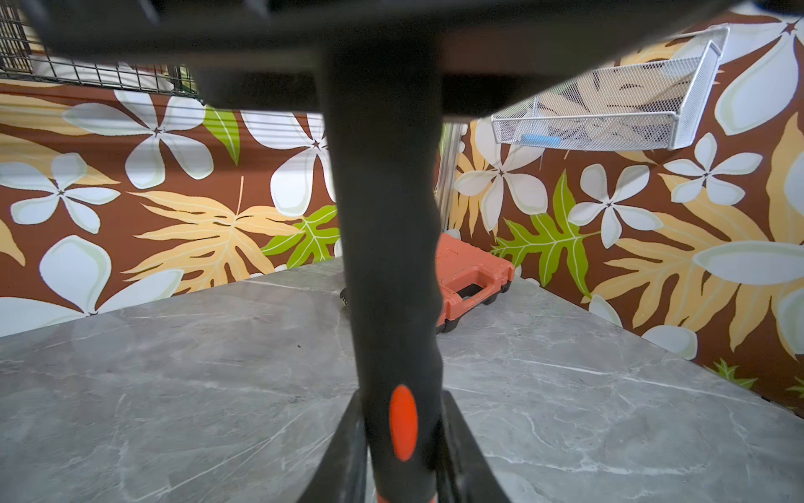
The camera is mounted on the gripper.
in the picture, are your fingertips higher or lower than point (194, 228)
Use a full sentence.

The fingertips are lower in the picture.

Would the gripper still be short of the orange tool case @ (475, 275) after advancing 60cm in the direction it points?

no

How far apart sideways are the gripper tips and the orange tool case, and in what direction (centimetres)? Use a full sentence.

Measured left/right from the fingertips, the orange tool case sits 13.4cm right.

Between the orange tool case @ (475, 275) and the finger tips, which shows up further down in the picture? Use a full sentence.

In the picture, the finger tips appear further down.

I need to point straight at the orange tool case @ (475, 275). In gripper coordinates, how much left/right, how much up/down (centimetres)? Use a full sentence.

To center the orange tool case @ (475, 275) on the tool axis, the gripper moves 13.4cm right and 17.8cm down.

